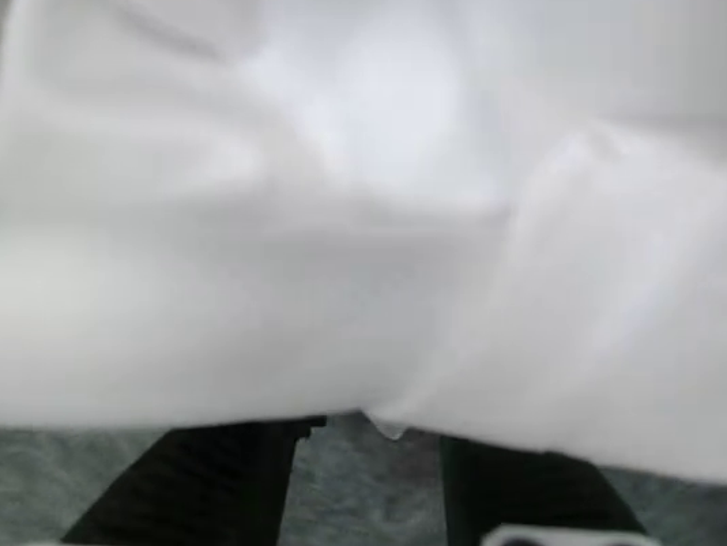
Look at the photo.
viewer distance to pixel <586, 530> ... 96 mm
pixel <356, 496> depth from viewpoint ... 135 mm
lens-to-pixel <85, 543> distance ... 94 mm
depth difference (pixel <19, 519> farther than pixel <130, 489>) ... 46 mm
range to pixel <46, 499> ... 148 mm
